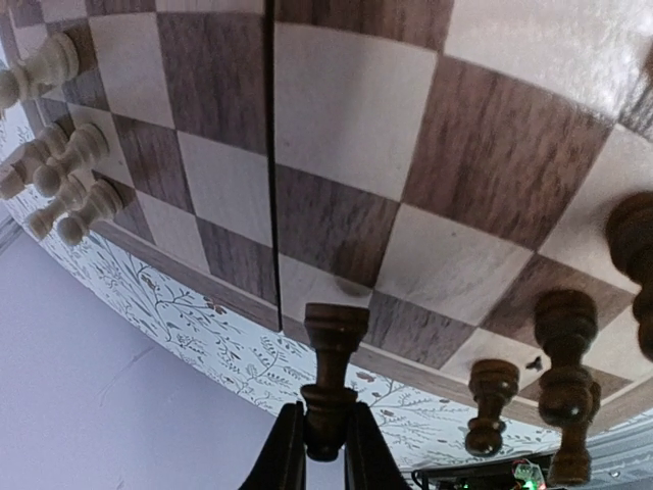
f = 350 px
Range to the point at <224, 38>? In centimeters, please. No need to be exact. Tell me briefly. The distance from the camera to the point at <224, 38> is 6 cm.
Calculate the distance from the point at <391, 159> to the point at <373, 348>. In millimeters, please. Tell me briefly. A string stretched from the point at <391, 159> to the point at <373, 348> would measure 72 mm.
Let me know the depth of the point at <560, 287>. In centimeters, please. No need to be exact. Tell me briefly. The range from the camera to the point at <560, 287> is 6 cm.
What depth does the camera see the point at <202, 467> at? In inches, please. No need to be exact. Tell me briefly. From where the picture was taken, the point at <202, 467> is about 15 in away.
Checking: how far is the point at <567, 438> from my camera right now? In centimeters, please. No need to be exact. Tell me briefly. The range from the camera to the point at <567, 438> is 7 cm.
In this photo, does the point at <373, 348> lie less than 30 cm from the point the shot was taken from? Yes.
